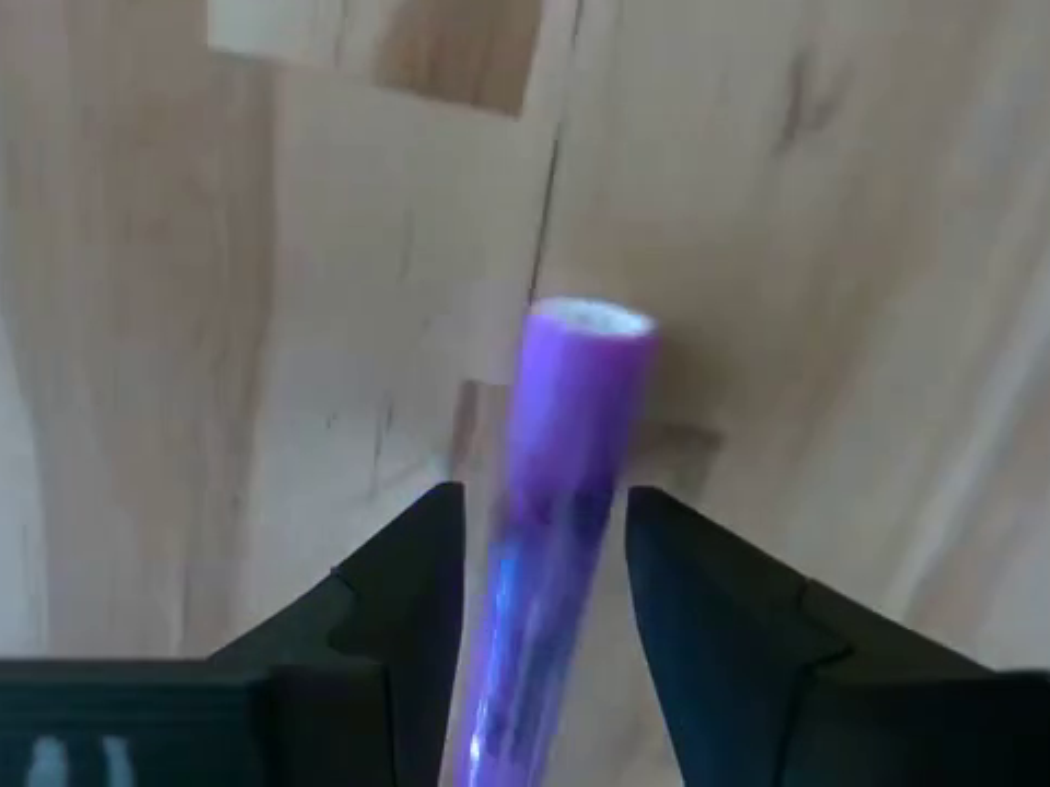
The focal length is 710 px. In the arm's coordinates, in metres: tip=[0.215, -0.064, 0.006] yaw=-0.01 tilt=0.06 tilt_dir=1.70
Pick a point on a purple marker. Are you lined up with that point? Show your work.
Purple marker: at (569, 416)
Where the gripper would land: (557, 516)
Gap right in the picture ~ 0.002 m
Gap up in the picture ~ 0.017 m
Picture right, in the arm's axes = (cos(yaw), sin(yaw)) = (cos(-0.01), sin(-0.01)) = (1.000, -0.010)
Picture up, in the arm's axes = (-sin(yaw), cos(yaw)) = (0.010, 1.000)
Move = gap right * picture right + gap up * picture up = 0.002 * (1.000, -0.010) + 0.017 * (0.010, 1.000) = (0.002, 0.017) m
Target = tip + move = (0.215, -0.064) + (0.002, 0.017) = (0.217, -0.047) m
Length of the move = sqrt(0.002**2 + 0.017**2) = 0.017 m
Lined up (within 0.02 m)? 0.017 < 0.02, so yes
